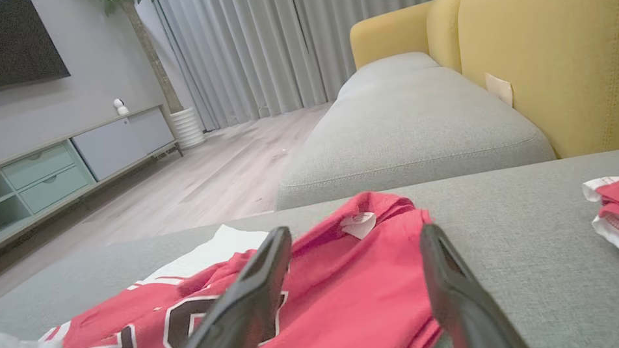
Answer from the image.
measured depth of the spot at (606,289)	16.9 cm
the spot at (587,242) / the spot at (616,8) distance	37.7 cm
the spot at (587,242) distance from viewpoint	20.9 cm
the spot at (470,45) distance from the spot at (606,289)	122.0 cm
